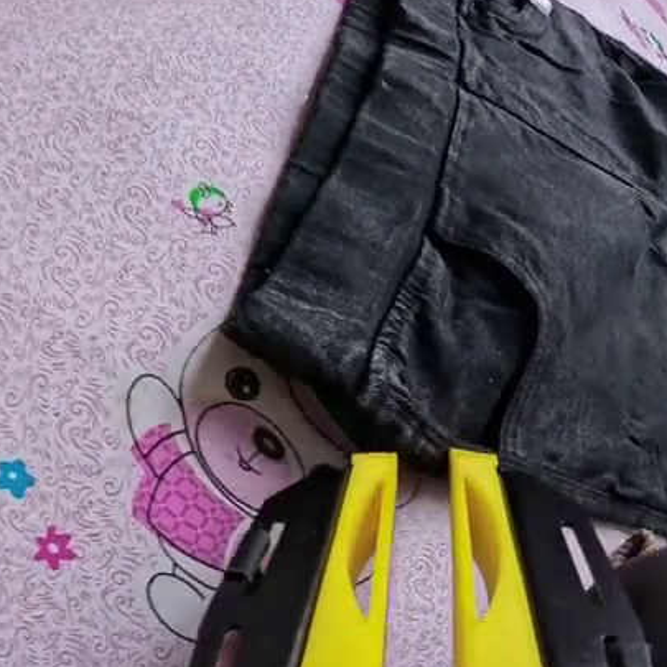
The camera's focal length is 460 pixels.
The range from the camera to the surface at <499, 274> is 223 mm.
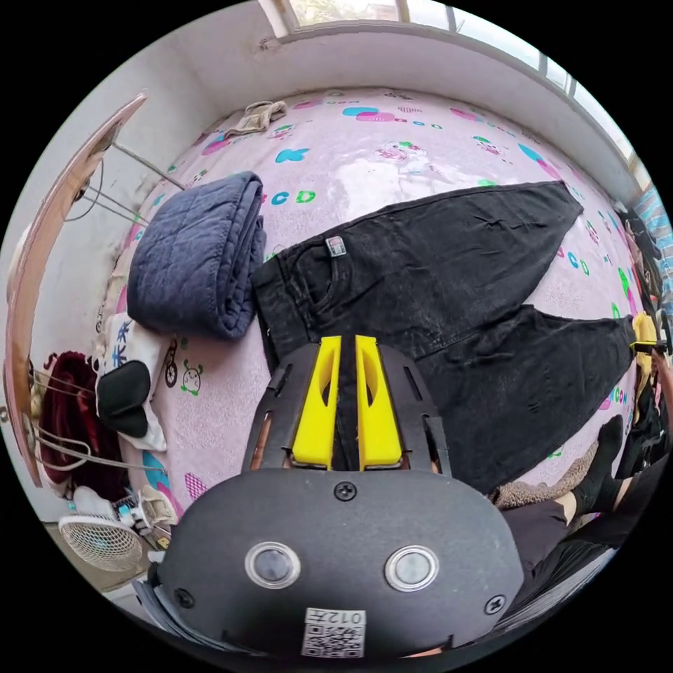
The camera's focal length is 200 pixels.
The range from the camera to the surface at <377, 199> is 305 mm.
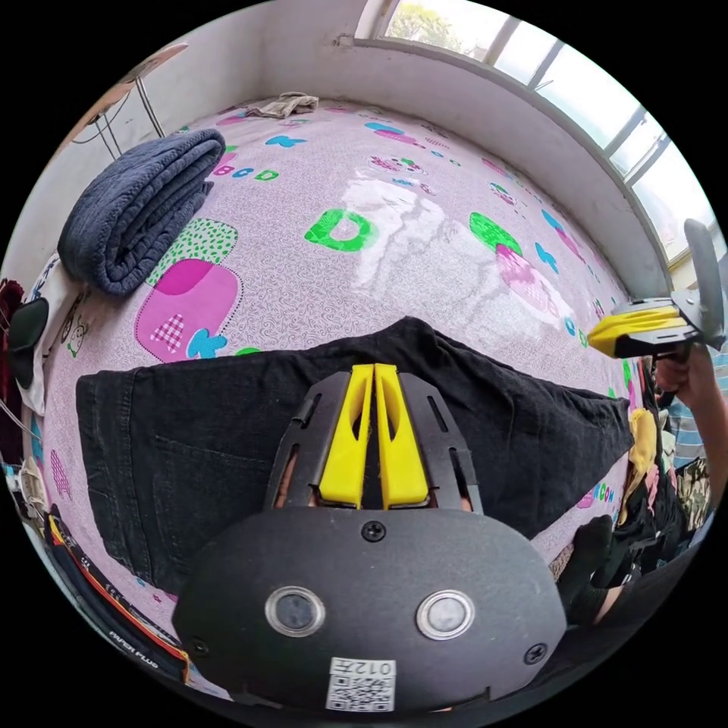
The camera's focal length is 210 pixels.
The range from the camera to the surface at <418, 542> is 43 mm.
